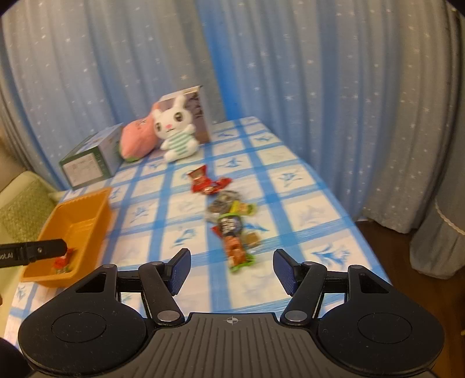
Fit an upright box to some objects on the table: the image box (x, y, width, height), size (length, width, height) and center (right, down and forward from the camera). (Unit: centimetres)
1. snack packet: [218, 213, 37, 59], [10.3, 4.0, 2.7], [0.4, 8.3, 34.8] cm

